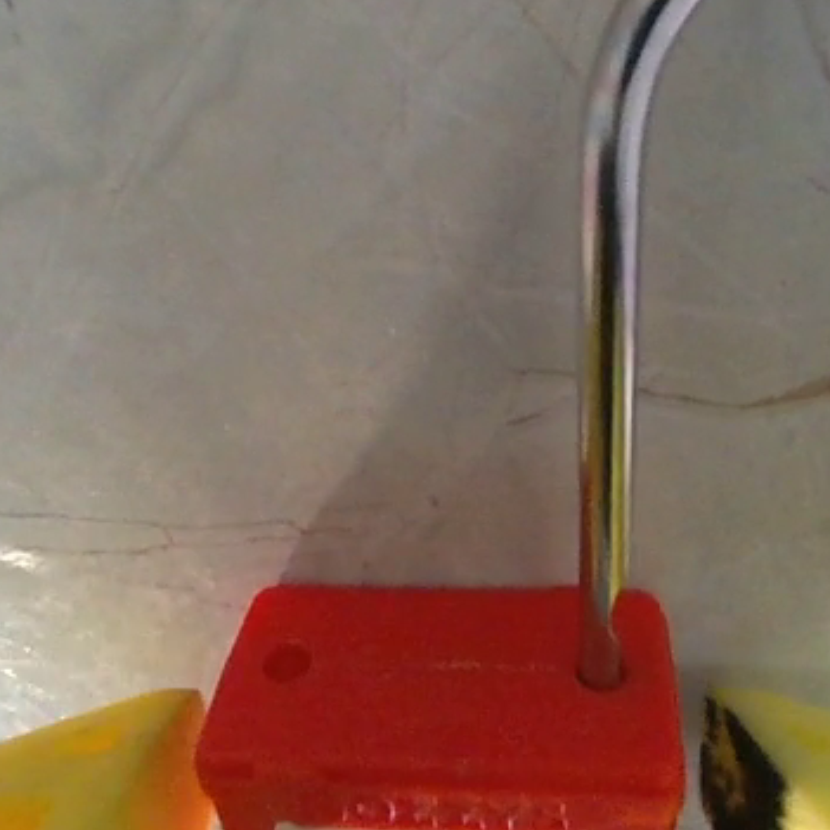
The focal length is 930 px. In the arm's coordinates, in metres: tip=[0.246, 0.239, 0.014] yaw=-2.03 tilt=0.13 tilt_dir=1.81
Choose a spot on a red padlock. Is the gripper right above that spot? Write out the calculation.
Red padlock: at (441, 741)
Where the gripper would land: (455, 739)
Gap right in the image ≈ 0.001 m
Gap up in the image ≈ 0.017 m
Image right, in the arm's axes = (cos(yaw), sin(yaw)) = (cos(-2.03), sin(-2.03)) = (-0.443, -0.896)
Image up, in the arm's axes = (-sin(yaw), cos(yaw)) = (0.896, -0.443)
Move = gap right × image right + gap up × image up = 0.001 × (-0.443, -0.896) + 0.017 × (0.896, -0.443) = (0.015, -0.008) m
New position = tip + move = (0.246, 0.239) + (0.015, -0.008) = (0.261, 0.231) m
Distance to move = √(0.015² + (-0.008)²) = 0.017 m
Lined up (within 0.02 m)? 0.017 < 0.02, so yes
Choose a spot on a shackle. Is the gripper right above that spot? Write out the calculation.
Shackle: at (597, 292)
Where the gripper would land: (455, 739)
Gap right in the image ≈ 0.011 m
Gap up in the image ≈ 0.050 m
Image right, in the arm's axes = (cos(yaw), sin(yaw)) = (cos(-2.03), sin(-2.03)) = (-0.443, -0.896)
Image up, in the arm's axes = (-sin(yaw), cos(yaw)) = (0.896, -0.443)
Move = gap right × image right + gap up × image up = 0.011 × (-0.443, -0.896) + 0.050 × (0.896, -0.443) = (0.040, -0.032) m
New position = tip + move = (0.246, 0.239) + (0.040, -0.032) = (0.286, 0.207) m
Distance to move = √(0.040² + (-0.032)²) = 0.051 m
Lined up (within 0.02 m)? 0.051 ≥ 0.02, so no
